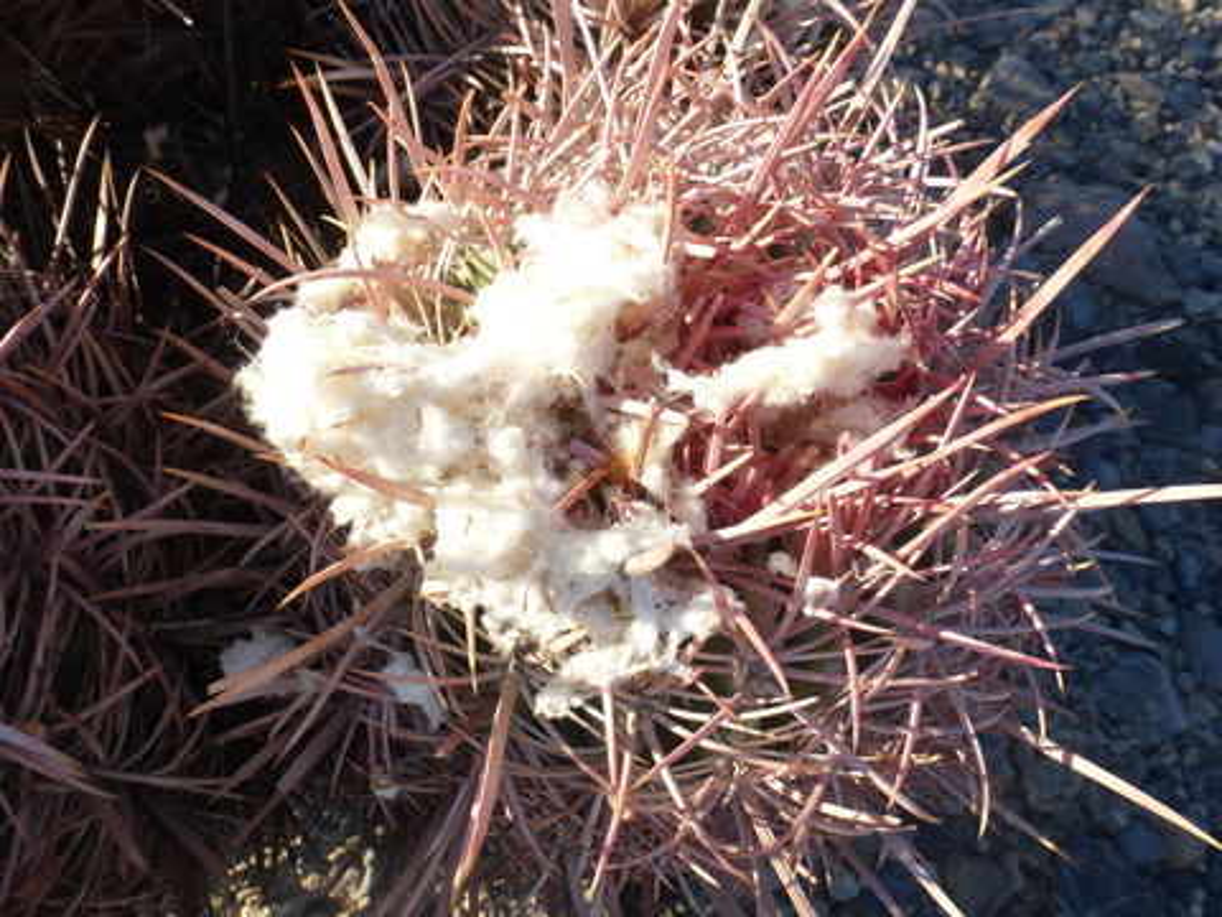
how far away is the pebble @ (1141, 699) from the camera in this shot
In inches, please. Approx. 21.0in
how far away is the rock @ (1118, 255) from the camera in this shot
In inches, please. Approx. 23.7in
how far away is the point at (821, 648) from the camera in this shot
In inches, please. Approx. 12.9in
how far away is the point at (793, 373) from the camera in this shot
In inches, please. Approx. 12.2in
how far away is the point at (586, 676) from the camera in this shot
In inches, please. Approx. 12.3in
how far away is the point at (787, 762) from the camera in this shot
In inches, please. Approx. 12.8in
